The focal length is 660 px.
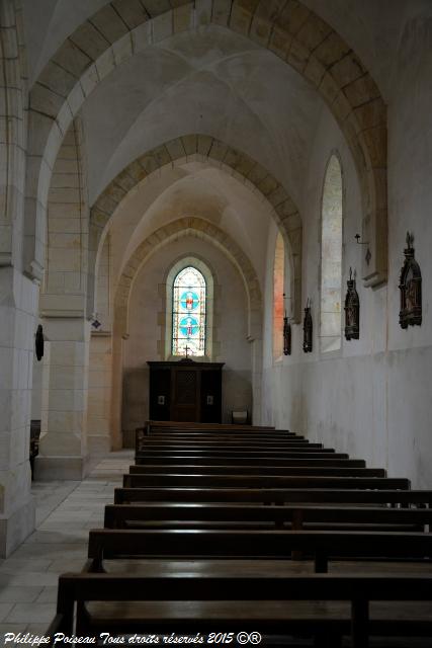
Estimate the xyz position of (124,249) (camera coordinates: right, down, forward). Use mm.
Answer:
(-2215, -1809, 16094)

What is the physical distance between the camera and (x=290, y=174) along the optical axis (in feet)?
38.8

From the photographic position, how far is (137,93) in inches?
407

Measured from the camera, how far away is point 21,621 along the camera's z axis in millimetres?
4191

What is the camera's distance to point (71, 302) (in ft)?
35.4

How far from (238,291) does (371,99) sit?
12.5 meters

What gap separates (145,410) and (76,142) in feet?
33.2

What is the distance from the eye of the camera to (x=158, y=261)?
1948 cm

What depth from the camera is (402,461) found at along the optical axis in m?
6.18

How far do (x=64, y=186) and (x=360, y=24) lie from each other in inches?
212

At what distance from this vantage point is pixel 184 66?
10.1 metres

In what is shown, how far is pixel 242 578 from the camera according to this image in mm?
2143

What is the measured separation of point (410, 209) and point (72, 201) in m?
6.13

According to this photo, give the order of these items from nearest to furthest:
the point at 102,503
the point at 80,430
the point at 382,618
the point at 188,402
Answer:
the point at 382,618
the point at 102,503
the point at 80,430
the point at 188,402

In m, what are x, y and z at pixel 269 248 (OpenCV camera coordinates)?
(1.34, -1.88, 16.55)

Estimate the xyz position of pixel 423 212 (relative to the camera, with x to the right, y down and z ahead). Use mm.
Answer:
(1813, -977, 5785)

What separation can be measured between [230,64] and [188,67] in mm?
637

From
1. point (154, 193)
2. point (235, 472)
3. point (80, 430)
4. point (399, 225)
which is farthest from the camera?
point (154, 193)

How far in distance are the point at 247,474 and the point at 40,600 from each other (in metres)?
1.88

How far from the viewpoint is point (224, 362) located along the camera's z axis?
18.9 m

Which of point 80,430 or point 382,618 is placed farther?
point 80,430

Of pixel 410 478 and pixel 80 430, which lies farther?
pixel 80 430

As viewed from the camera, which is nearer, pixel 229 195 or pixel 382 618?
pixel 382 618
